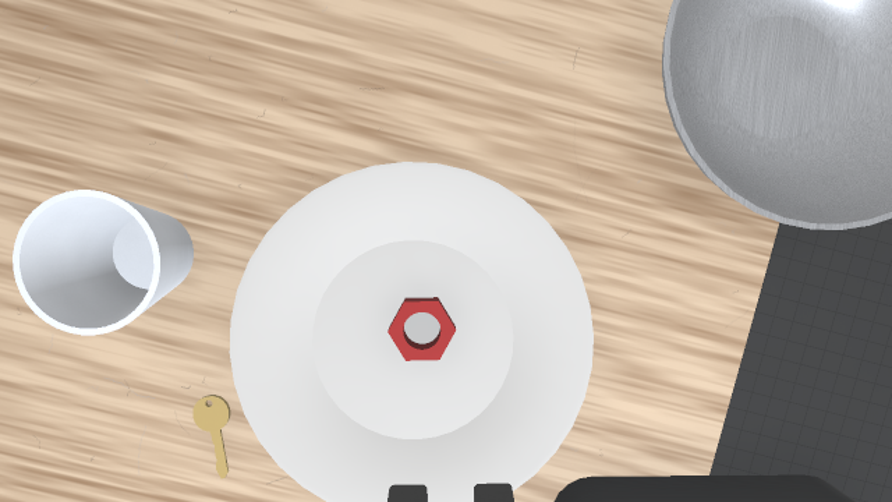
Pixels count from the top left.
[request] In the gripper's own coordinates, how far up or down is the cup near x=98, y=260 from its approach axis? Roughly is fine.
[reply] 1 cm up
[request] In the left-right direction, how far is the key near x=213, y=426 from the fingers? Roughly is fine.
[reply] 13 cm to the left
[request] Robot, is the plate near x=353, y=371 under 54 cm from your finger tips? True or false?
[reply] True
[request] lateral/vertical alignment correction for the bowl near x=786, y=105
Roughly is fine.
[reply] 19 cm to the right / 9 cm up
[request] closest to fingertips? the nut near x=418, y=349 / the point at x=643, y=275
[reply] The nut near x=418, y=349
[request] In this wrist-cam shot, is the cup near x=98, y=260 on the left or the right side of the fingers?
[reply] Left
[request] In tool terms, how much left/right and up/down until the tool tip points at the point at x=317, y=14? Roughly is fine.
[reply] 7 cm to the left / 14 cm up
